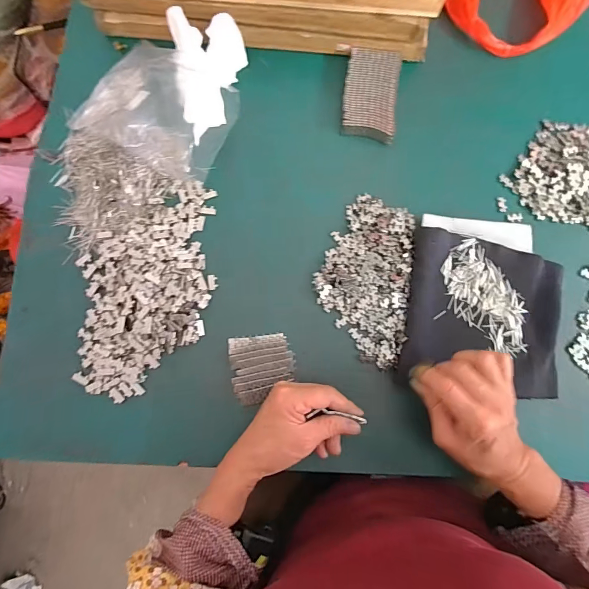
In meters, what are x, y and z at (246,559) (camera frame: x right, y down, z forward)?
(-0.045, 0.245, 0.335)

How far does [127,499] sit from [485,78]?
4.076ft

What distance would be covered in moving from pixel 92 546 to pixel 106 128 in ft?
3.606

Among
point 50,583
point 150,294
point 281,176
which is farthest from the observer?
point 50,583

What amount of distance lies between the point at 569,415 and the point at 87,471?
1136 millimetres

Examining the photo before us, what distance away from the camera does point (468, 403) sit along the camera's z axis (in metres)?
0.328

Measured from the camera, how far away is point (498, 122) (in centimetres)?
47.3

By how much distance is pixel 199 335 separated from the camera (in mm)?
408

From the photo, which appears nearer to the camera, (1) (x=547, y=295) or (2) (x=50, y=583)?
(1) (x=547, y=295)

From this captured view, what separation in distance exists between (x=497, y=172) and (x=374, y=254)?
0.202 metres

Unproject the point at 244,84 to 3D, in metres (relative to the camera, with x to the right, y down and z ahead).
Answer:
(-0.060, -0.254, 0.440)

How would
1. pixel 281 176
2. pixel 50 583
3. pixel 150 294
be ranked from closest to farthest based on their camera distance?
pixel 150 294
pixel 281 176
pixel 50 583

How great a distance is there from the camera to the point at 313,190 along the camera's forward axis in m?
0.445

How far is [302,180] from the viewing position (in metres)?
0.445

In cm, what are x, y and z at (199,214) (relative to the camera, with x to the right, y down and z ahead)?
(-11.1, -9.4, 42.6)

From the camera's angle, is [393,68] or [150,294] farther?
[393,68]

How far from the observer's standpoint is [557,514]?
0.323 m

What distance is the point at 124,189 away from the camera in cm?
41.4

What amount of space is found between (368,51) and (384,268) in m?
0.272

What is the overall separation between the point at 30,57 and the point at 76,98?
0.429 metres

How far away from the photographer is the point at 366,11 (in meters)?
0.416

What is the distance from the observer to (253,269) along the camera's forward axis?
1.400ft

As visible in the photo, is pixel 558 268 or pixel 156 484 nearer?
pixel 558 268
